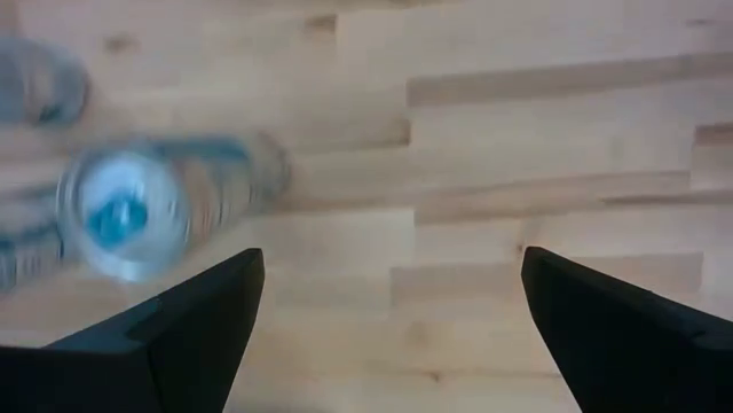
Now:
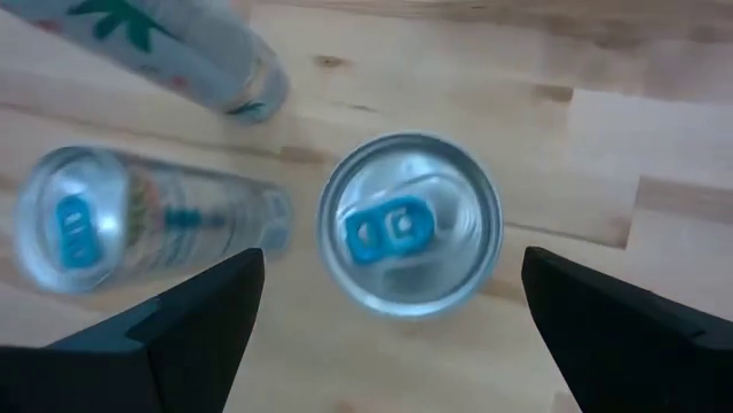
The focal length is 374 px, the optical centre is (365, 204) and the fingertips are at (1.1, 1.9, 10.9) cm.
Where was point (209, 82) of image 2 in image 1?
out of view
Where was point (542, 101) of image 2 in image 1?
[313, 32]
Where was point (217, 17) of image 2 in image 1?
out of view
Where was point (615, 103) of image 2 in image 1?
[372, 19]
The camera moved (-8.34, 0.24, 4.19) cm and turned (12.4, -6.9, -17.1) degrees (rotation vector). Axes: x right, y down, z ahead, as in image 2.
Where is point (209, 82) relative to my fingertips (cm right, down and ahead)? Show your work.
Same point in image 1: out of view, so can't triangulate
Depth: about 19.1 cm
Right of the camera = (x - centre x) * depth / focal length = (209 - 365) * 19.1 / 374 = -8.0 cm
Down from the camera = (y - centre y) * depth / focal length = (82 - 204) * 19.1 / 374 = -6.2 cm
Offset = (right, down, depth) - fingertips = (-8.0, -6.2, 19.1) - (1.1, 1.9, 10.9) = (-9.1, -8.1, 8.2) cm
Between the fingers? no
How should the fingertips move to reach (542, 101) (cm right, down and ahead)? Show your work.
Same point in image 1: (313, 32)
Lens distortion: small
Corrected for the turn = (313, 32) rotated by (-12.4, 6.9, 17.1) degrees = (397, 121)
Shift in x = 397 - 542 = -145 px
Pixels from centre = 397 - 365 = 32 px
Depth = (focal length * move right - pixels from centre * move ahead) / shift = (374 * (-8.34) - 32 * 4.19) / (-145) = (-3119.16 - 134.08) / (-145) = -3253.24 / (-145) = 22.4 cm
Right of the camera = (x - centre x) * depth / focal length = (542 - 365) * 22.4 / 374 = 10.6 cm
Down from the camera = (y - centre y) * depth / focal length = (101 - 204) * 22.4 / 374 = -6.2 cm
Offset = (right, down, depth) - fingertips = (10.6, -6.2, 22.4) - (1.1, 1.9, 10.9) = (9.5, -8.1, 11.5) cm
Between the fingers? no
